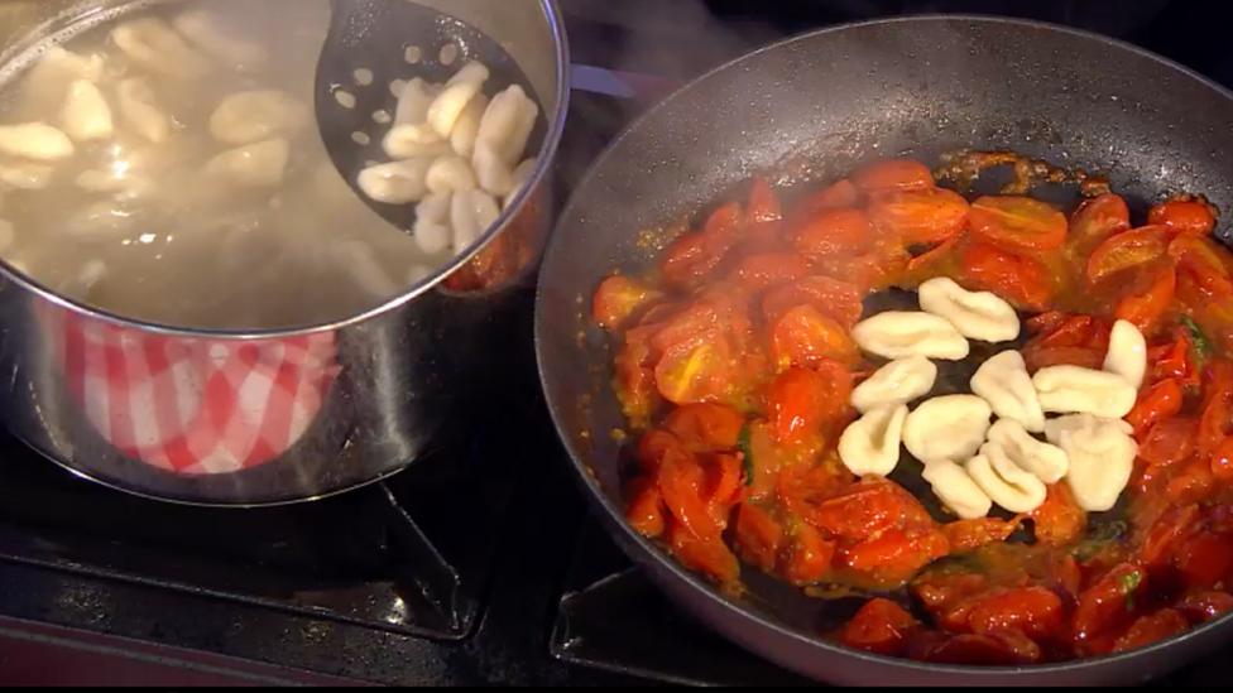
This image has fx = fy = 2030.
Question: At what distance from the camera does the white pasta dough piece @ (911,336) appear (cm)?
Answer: 60.7 cm or so.

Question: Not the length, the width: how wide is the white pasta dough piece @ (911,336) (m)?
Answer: Somewhere near 0.013 m.

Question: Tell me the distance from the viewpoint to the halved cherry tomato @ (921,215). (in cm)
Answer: Estimated at 63.3 cm.

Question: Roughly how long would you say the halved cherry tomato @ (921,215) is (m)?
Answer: Around 0.030 m, longest side.

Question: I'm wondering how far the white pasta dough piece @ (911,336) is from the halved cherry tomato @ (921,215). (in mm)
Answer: It's about 46 mm.

